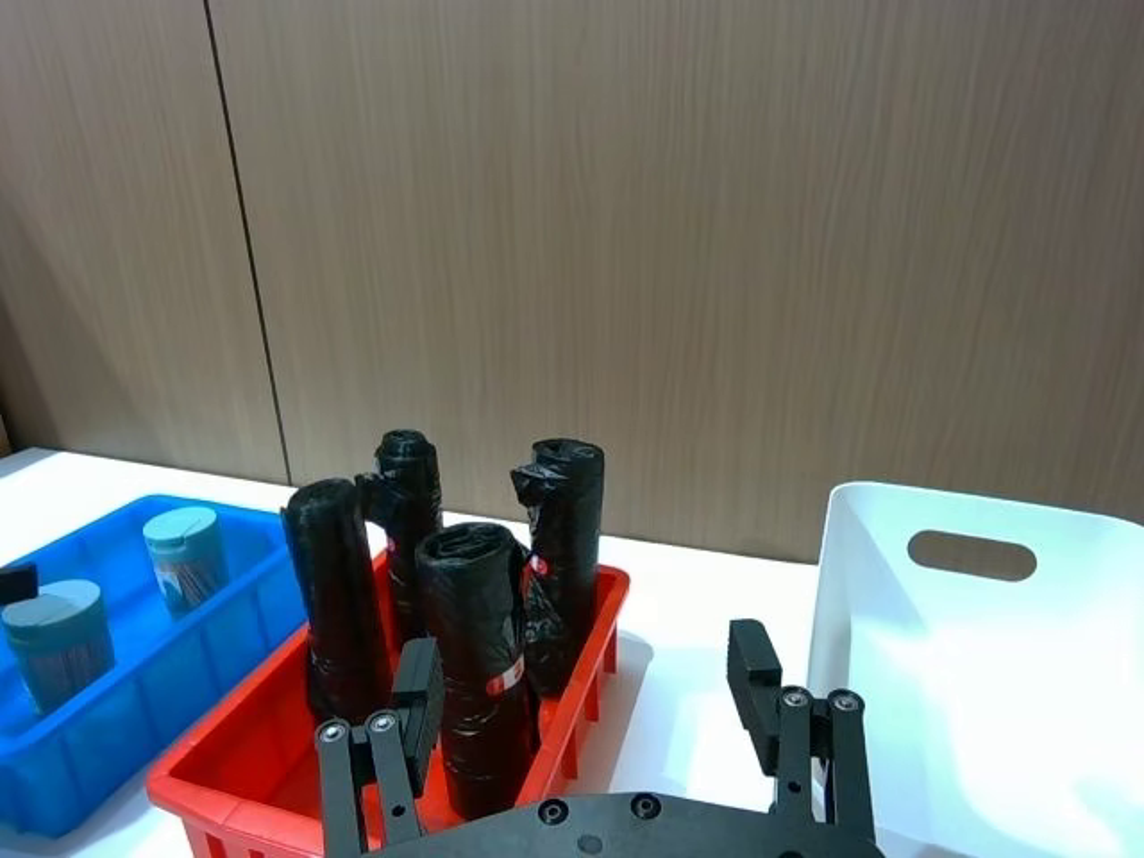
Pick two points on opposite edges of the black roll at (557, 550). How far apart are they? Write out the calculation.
Physical size ≈ 16.6 cm
Endpoints: (557, 438), (557, 694)
Size in pixels = 694 - 438 = 256 px
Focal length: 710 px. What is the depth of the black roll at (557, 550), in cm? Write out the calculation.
Distance = focal length × physical size / size in pixels = 710 × 16.6 / 256 = 46.0 cm
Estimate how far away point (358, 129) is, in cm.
60.1
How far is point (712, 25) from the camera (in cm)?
49.4
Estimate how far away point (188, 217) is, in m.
0.682
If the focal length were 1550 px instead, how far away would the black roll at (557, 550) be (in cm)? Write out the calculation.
Distance = focal length × physical size / size in pixels = 1550 × 16.6 / 256 = 100.5 cm
